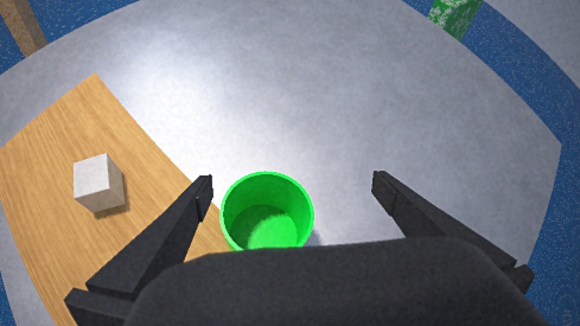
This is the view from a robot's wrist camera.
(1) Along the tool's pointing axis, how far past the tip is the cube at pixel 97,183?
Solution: Roughly 11.2 cm ahead of the tips.
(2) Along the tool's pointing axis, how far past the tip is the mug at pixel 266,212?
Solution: Roughly 14.4 cm ahead of the tips.
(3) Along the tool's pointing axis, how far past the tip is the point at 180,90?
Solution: Roughly 27.4 cm ahead of the tips.
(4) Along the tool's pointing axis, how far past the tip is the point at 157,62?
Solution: Roughly 31.9 cm ahead of the tips.
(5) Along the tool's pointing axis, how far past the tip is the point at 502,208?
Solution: Roughly 15.8 cm ahead of the tips.
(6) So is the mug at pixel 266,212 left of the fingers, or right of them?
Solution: left
